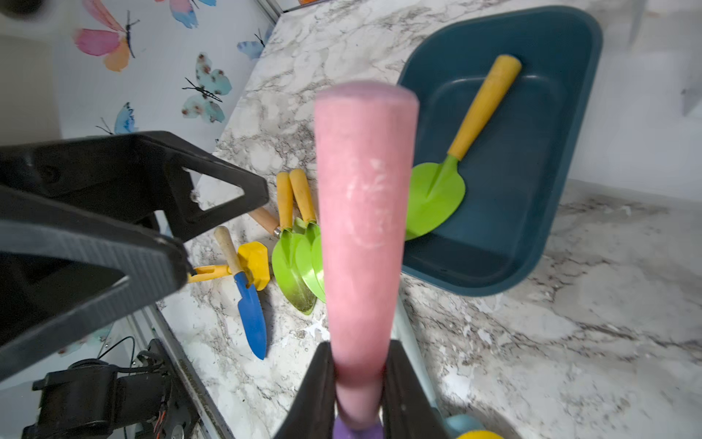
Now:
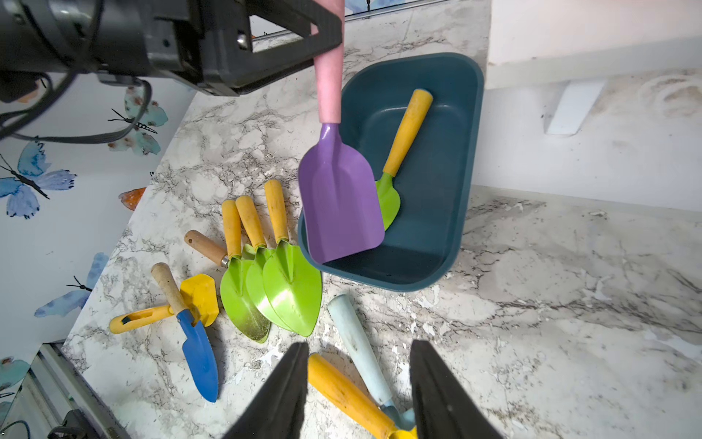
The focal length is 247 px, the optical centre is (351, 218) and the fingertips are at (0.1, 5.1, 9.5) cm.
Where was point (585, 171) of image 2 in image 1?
out of view
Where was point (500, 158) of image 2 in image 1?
[608, 146]
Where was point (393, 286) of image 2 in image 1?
[449, 286]
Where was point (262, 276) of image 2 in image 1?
[311, 251]
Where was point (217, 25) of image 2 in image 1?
out of view
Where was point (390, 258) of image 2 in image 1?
[447, 252]
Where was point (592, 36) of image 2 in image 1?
out of view
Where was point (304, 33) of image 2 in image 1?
out of view
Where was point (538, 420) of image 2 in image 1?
out of view
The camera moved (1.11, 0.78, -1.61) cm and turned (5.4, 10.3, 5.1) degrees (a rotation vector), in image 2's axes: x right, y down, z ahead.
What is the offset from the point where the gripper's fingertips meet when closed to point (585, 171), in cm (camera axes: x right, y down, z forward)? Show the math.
In image 1: out of view, so can't triangulate
Depth by eye ~ 22.6 cm
Right of the camera ~ 21.4 cm
Down from the camera ~ -4.0 cm
Offset = (right, down, depth) - fingertips = (21.4, -4.0, 22.6) - (0.1, 5.1, 9.5) = (21.3, -9.1, 13.1) cm
If I closed now, would that point be between the fingertips? no
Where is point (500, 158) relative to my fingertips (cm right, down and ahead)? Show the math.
In image 1: (608, 146)
Lens distortion: small, but non-square pixels can throw off triangulation
Depth by eye ~ 25.8 cm
Right of the camera ~ 15.5 cm
Down from the camera ~ -5.8 cm
Offset = (right, down, depth) - fingertips = (15.5, -5.8, 25.8) - (0.1, 5.1, 9.5) = (15.4, -10.9, 16.3) cm
If I closed now, would that point be between the fingertips? no
